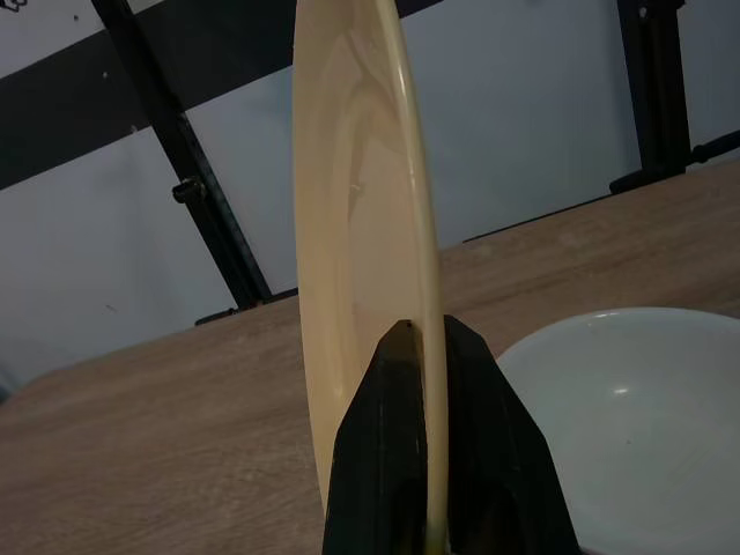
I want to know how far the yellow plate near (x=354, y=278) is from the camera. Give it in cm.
18.1 cm
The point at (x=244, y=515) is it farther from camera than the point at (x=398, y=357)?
Yep
